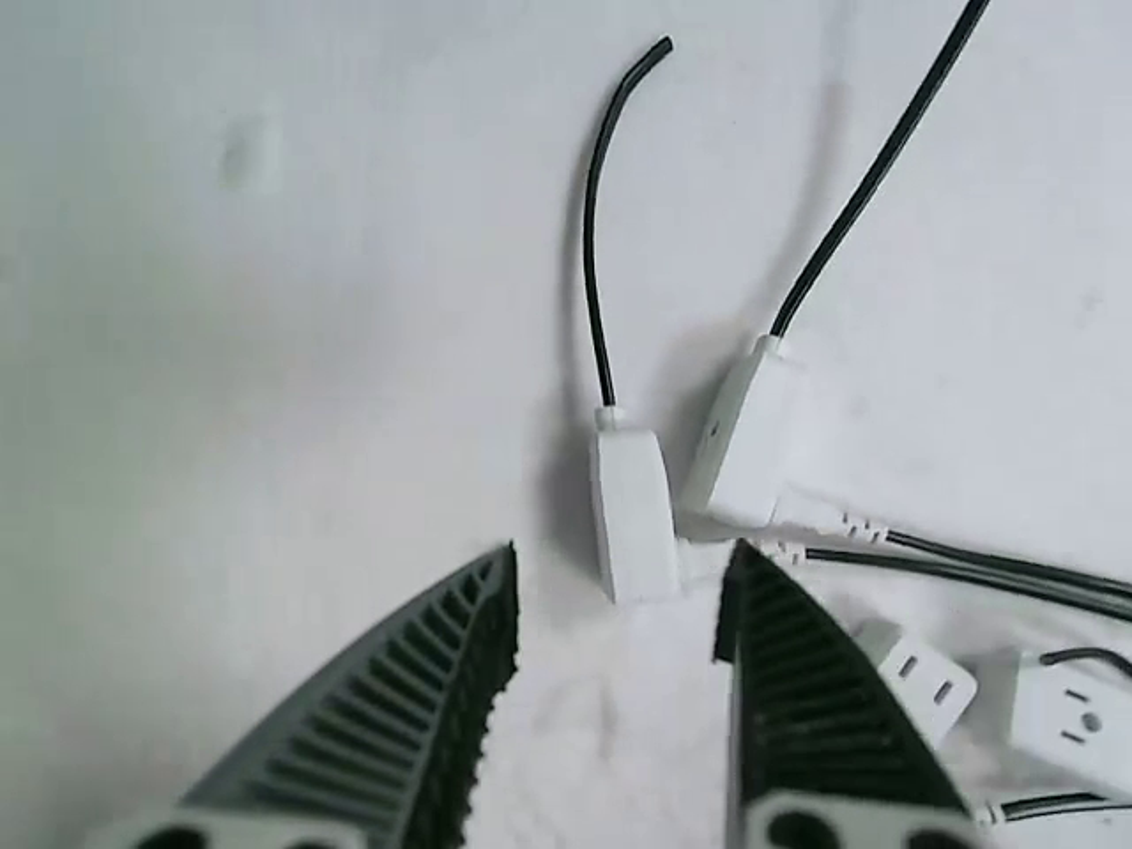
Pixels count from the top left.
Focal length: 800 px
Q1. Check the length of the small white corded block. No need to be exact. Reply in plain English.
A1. Somewhere around 49 mm.

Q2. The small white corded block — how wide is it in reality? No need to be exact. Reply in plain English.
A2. 21 mm wide.

